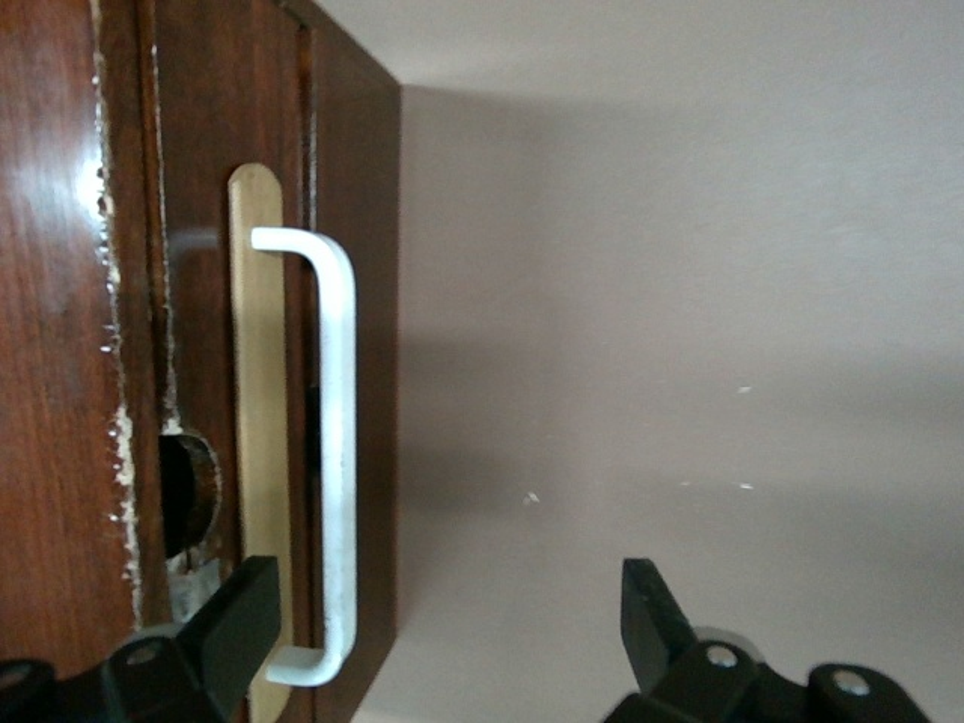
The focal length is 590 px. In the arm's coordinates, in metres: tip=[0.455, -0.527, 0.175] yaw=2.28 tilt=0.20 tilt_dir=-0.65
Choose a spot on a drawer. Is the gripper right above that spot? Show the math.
Drawer: pixel (89, 378)
Spot straight below the gripper: (531, 432)
Gap right in the picture ≈ -0.085 m
Gap up in the picture ≈ 0.062 m
Picture right, in the arm's axes = (cos(yaw), sin(yaw)) = (cos(2.28), sin(2.28)) = (-0.651, 0.759)
Picture up, in the arm's axes = (-sin(yaw), cos(yaw)) = (-0.759, -0.651)
Move = gap right × picture right + gap up × picture up = -0.085 × (-0.651, 0.759) + 0.062 × (-0.759, -0.651) = (0.008, -0.105) m
Goal = tip + move = (0.455, -0.527) + (0.008, -0.105) = (0.463, -0.632) m
Length of the move = √(0.008² + (-0.105)²) = 0.105 m
Lined up (within 0.02 m)? 0.105 ≥ 0.02, so no
